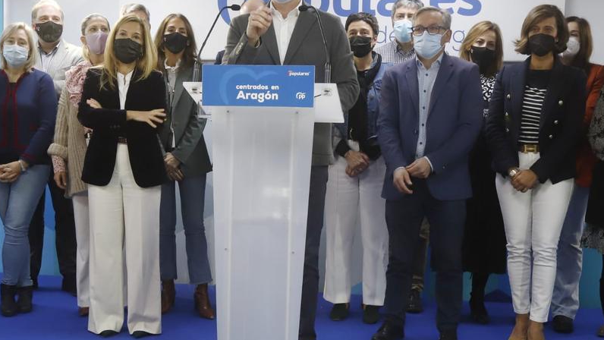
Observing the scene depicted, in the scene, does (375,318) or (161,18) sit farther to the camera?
(161,18)

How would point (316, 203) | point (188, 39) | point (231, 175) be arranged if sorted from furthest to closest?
point (188, 39) > point (316, 203) > point (231, 175)

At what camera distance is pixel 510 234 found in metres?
3.23

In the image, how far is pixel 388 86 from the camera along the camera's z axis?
3220mm

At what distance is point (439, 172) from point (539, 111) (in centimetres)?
60

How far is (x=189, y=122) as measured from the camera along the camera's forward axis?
3.68 meters

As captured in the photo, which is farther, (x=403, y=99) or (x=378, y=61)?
(x=378, y=61)

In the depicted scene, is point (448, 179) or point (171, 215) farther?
point (171, 215)

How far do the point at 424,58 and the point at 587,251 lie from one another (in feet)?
7.34

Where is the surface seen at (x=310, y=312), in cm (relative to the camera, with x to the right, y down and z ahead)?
(4, 63, 284)

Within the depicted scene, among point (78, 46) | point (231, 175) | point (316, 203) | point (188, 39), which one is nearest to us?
point (231, 175)

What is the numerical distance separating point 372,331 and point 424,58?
152cm

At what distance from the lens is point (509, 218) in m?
3.23

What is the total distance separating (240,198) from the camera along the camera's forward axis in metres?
2.24

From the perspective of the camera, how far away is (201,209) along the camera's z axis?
385 centimetres

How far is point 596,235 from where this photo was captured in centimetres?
306

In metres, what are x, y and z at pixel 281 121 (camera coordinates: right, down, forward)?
(-0.07, -0.17, 2.19)

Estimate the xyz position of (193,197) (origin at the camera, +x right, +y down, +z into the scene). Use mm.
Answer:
(-656, 167, 3819)

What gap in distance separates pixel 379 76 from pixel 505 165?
0.93 m

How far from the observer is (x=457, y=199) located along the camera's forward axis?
3.08 m

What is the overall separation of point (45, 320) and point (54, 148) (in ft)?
3.25

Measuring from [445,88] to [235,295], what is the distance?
1.49m

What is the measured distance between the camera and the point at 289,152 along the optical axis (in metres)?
2.20
